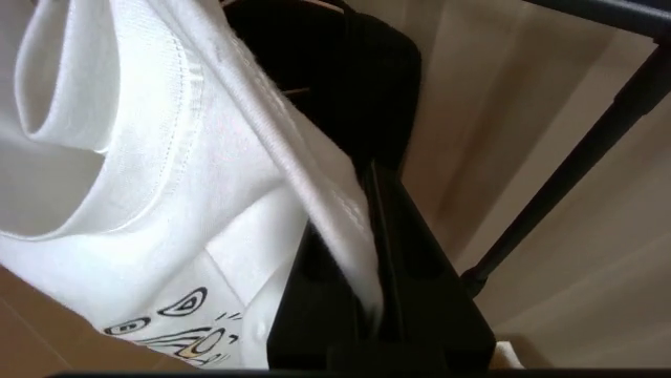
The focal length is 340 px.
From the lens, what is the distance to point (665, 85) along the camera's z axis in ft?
0.676

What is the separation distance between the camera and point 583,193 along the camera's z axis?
573mm

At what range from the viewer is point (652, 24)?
0.190 m

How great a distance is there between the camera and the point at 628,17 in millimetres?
194
